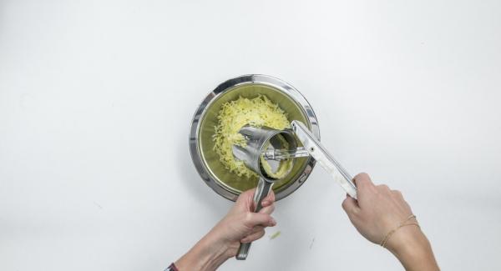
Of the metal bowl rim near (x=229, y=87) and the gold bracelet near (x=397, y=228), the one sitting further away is the metal bowl rim.
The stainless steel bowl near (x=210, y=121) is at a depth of 108 centimeters.
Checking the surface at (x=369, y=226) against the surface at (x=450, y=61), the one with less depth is the surface at (x=369, y=226).
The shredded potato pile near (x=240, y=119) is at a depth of 107 centimeters.
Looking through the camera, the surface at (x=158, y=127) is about 113 centimeters away.
